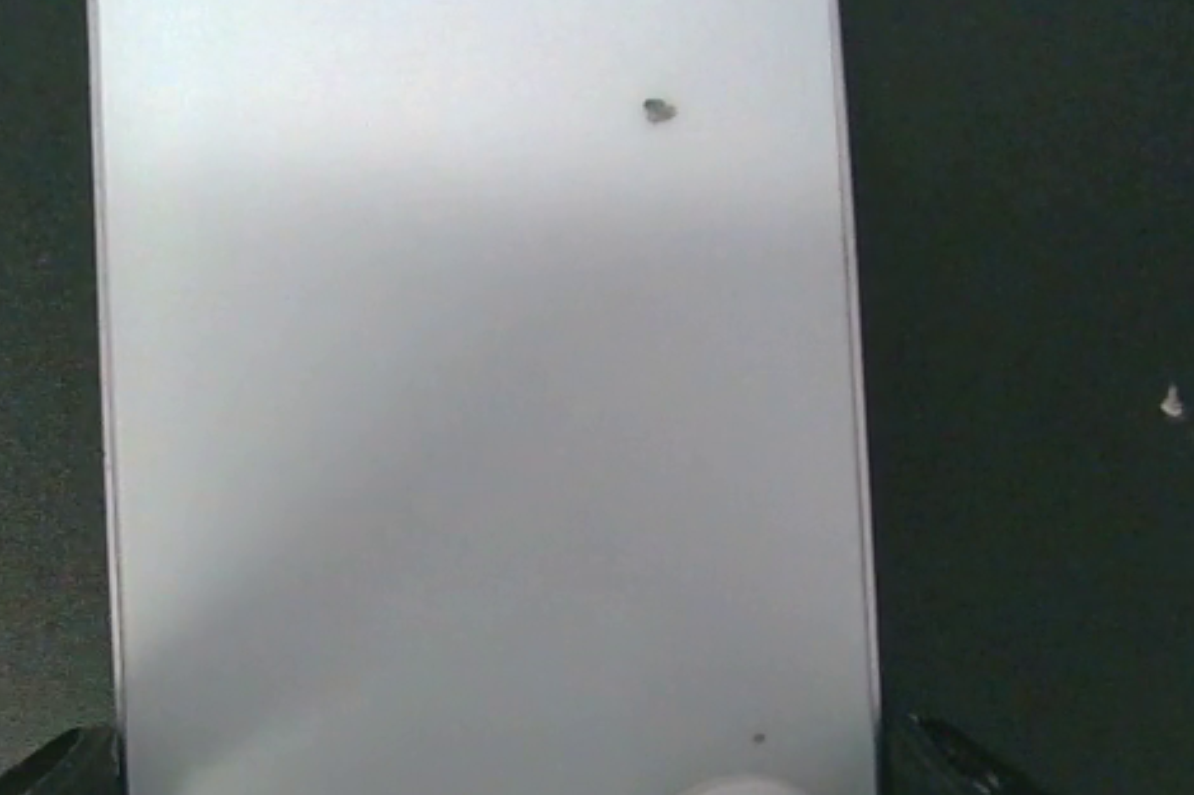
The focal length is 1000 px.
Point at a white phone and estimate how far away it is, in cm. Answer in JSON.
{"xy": [471, 331], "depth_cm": 9.4}
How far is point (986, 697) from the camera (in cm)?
9.7
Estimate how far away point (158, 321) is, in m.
0.096
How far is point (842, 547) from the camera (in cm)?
9.2
